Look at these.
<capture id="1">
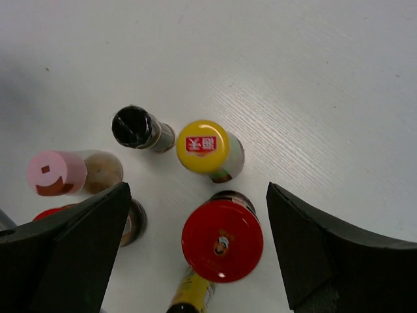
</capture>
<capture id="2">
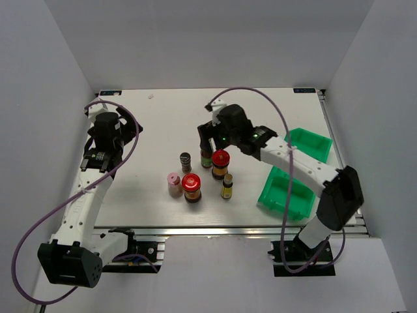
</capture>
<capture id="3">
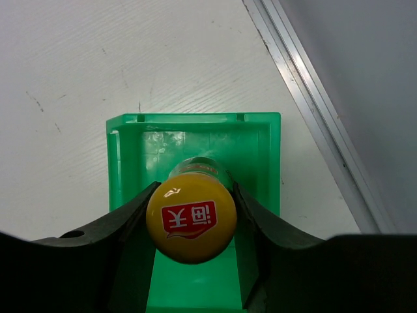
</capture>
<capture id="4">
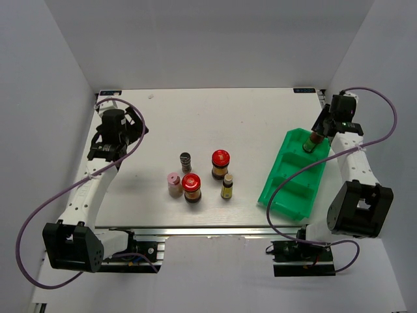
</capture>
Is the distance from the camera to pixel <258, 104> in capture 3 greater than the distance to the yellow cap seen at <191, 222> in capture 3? Yes.
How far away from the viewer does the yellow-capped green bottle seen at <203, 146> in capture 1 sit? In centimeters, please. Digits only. 15.1
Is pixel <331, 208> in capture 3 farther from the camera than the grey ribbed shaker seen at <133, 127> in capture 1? Yes.
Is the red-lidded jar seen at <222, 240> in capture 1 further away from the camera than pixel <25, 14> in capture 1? No.
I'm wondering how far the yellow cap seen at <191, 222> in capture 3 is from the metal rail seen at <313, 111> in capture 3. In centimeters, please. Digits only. 27.9
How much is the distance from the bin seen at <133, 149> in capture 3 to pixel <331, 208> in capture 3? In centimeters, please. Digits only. 24.4
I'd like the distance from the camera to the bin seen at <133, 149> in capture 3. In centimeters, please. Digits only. 29.6
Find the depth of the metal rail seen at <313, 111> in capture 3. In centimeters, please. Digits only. 31.8
